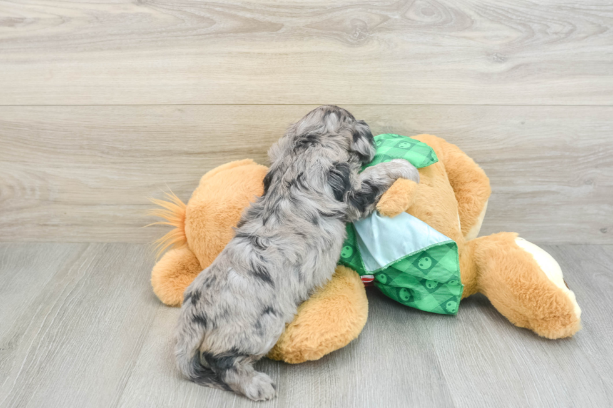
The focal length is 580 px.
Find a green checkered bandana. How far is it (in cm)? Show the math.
Location: (420, 264)
Endpoints: (387, 134), (425, 310)
Apparent size = sqrt((425 - 387)^2 + (310 - 134)^2) = 180 px
Actual size ≈ 19.9 cm
Distance = focal length * actual size / apparent size = 580 * 19.9 / 180 = 64.1 cm
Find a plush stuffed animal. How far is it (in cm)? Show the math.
Location: (344, 293)
Endpoints: (160, 240), (557, 265)
Apparent size = sqrt((557 - 160)^2 + (265 - 240)^2) = 398 px
Actual size ≈ 44.3 cm
Distance = focal length * actual size / apparent size = 580 * 44.3 / 398 = 64.6 cm
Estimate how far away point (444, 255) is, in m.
0.610
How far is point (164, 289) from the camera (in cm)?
69.0
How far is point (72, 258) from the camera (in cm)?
80.1
